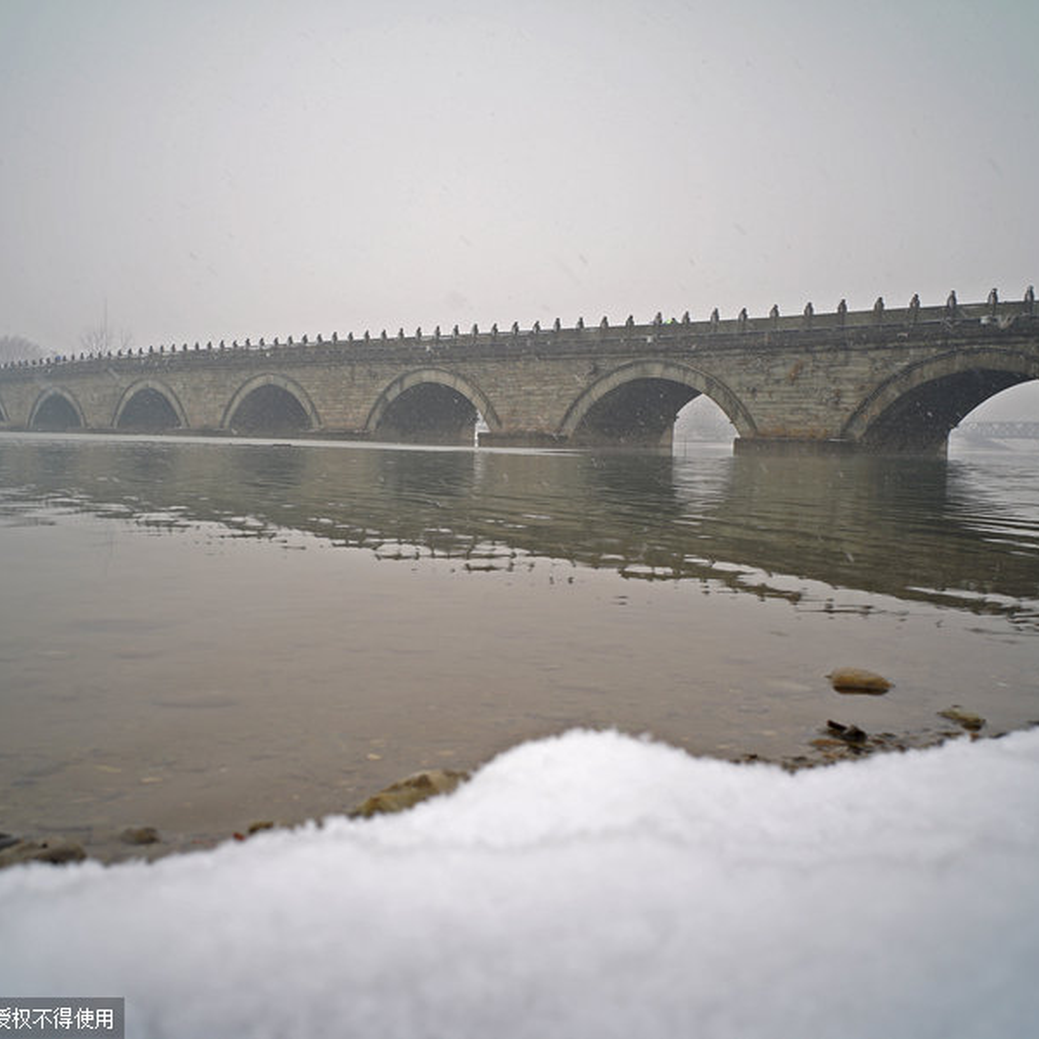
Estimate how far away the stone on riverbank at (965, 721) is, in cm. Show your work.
Endpoints: (940, 710), (984, 728)
Actual span ≈ 18.1 cm
Apparent span = √((984 - 940)² + (728 - 710)²) = 48 px
Focal length ≈ 880 px
Distance from the camera = focal length × actual span / apparent span = 880 × 18.1 / 48 = 331.8 cm
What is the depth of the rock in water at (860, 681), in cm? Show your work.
Endpoints: (827, 680), (893, 683)
Actual span ≈ 27.9 cm
Apparent span = √((893 - 827)² + (683 - 680)²) = 66 px
Distance from the camera = focal length × actual span / apparent span = 880 × 27.9 / 66 = 372.0 cm
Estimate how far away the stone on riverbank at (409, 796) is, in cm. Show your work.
Endpoints: (350, 817), (467, 773)
Actual span ≈ 34.7 cm
Apparent span = √((467 - 350)² + (817 - 773)²) = 125 px
Distance from the camera = focal length × actual span / apparent span = 880 × 34.7 / 125 = 244.3 cm
